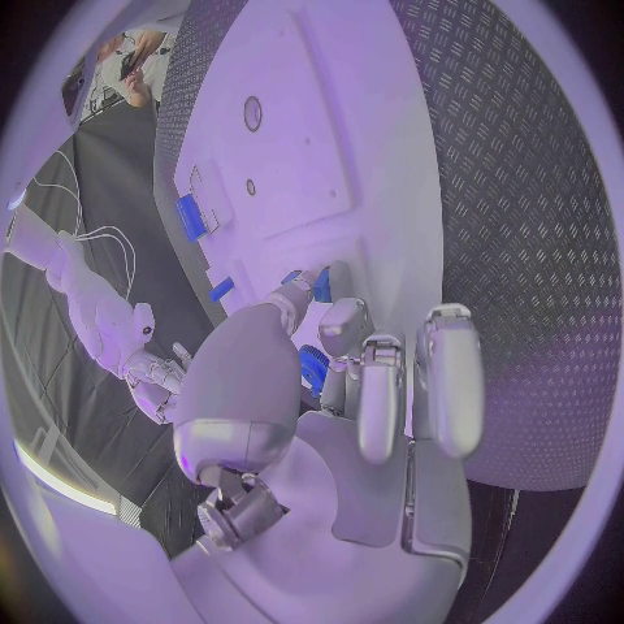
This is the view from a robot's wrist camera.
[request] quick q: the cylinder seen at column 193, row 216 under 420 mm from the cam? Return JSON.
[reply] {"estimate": true}
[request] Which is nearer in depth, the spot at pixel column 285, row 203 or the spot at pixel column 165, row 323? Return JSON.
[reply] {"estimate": "spot at pixel column 285, row 203"}
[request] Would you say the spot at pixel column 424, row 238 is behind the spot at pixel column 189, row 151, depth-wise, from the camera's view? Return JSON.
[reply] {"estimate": false}
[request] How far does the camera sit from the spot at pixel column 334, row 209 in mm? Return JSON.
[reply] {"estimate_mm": 101}
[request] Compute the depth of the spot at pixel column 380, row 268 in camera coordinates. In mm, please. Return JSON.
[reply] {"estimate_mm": 111}
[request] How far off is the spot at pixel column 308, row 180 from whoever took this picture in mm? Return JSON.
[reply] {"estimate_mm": 100}
